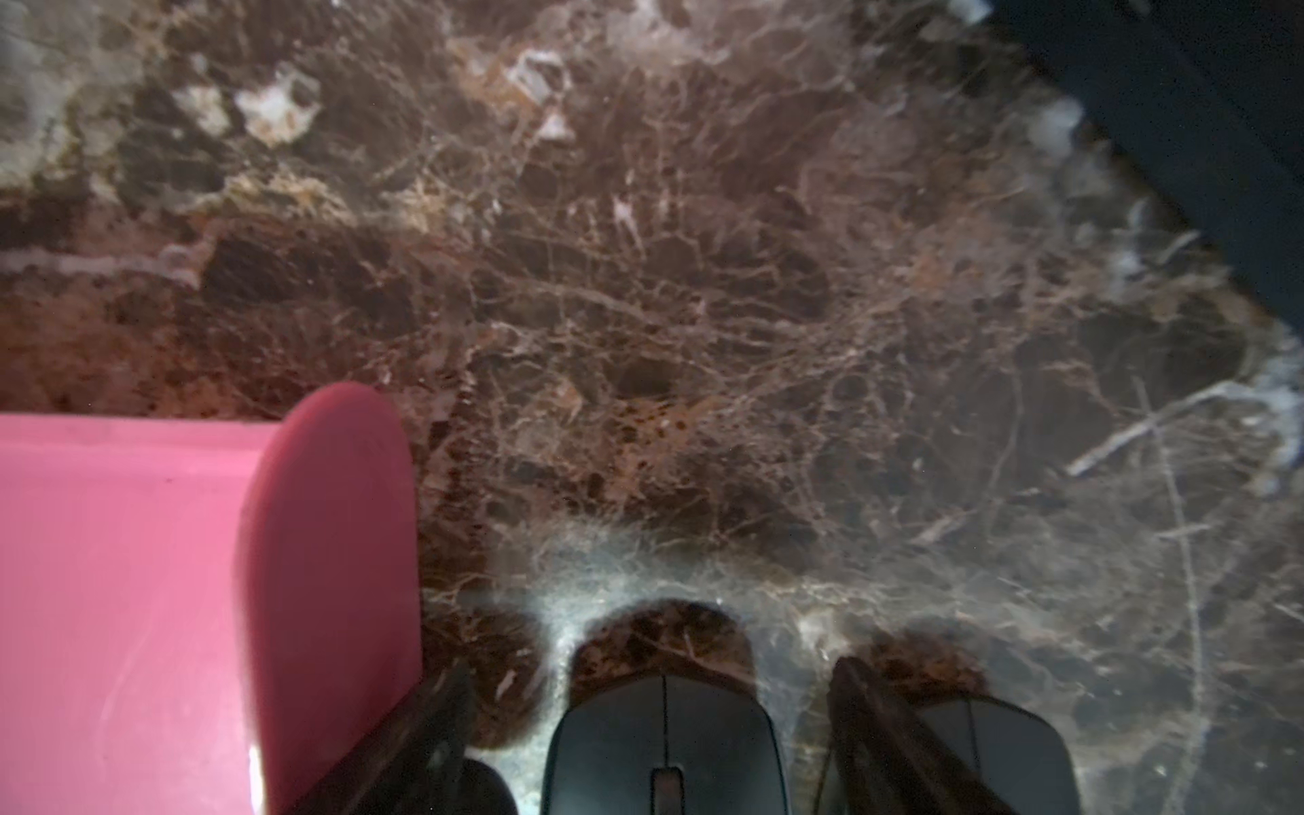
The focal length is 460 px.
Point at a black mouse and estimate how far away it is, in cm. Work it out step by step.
Pixel: (667, 745)
Edge pixels: (551, 745), (776, 745)
Apparent size = 776 - 551 = 225 px
True size ~ 5.0 cm
Depth = focal length * true size / apparent size = 460 * 5.0 / 225 = 10.2 cm
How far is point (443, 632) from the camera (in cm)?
11.3
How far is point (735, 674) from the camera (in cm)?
11.7
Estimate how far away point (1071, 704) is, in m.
0.120
